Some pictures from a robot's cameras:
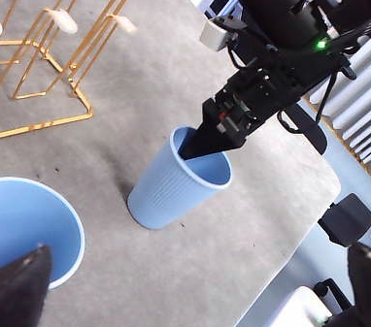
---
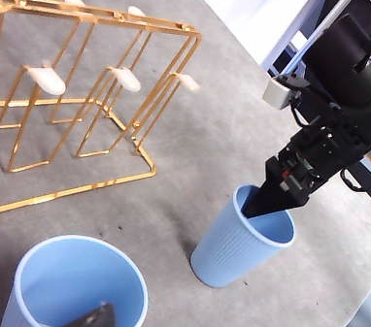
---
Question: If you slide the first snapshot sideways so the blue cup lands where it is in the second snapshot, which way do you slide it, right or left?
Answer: right

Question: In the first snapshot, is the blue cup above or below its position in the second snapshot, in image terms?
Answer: above

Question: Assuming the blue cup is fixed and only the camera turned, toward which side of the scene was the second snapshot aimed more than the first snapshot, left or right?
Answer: left

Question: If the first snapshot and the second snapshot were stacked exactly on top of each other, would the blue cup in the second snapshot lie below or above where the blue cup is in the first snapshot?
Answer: below

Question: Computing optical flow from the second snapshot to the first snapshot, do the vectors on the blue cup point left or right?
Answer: left

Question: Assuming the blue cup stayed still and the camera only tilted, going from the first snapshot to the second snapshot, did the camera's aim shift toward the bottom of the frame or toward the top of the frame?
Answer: toward the top of the frame

